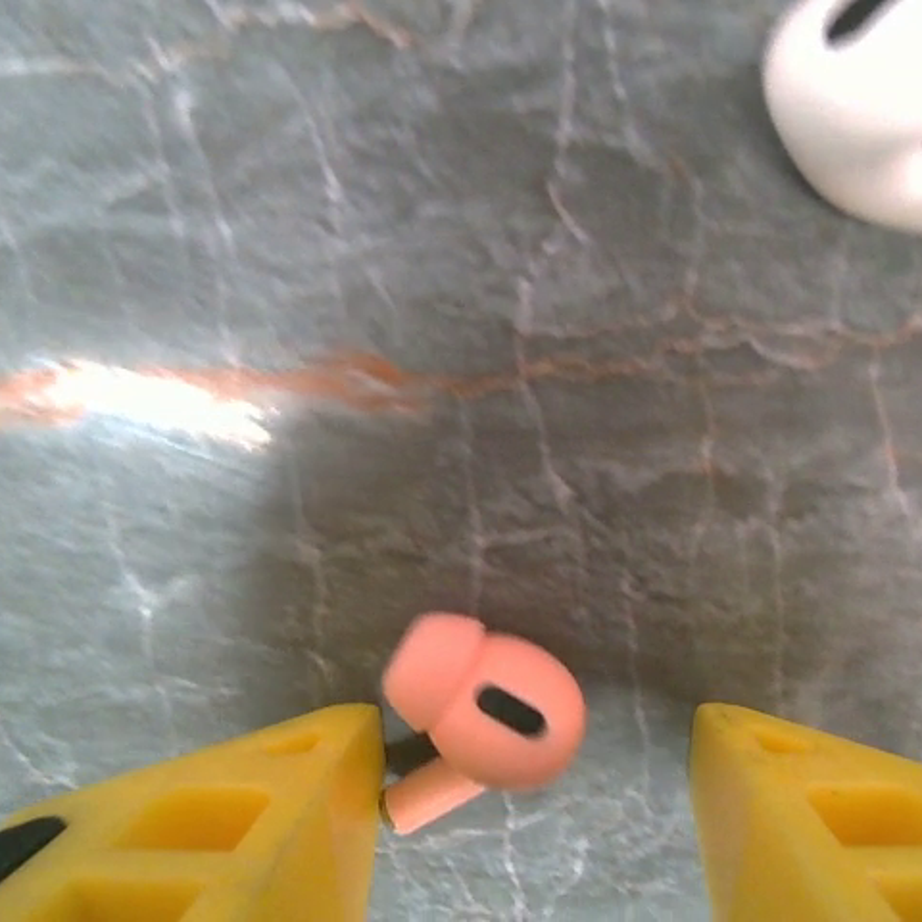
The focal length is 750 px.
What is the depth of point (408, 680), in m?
0.081
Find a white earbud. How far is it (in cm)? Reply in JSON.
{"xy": [871, 81], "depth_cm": 5.1}
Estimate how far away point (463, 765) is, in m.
0.082
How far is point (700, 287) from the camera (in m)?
0.070
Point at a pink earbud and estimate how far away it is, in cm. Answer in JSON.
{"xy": [496, 702], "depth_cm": 8.0}
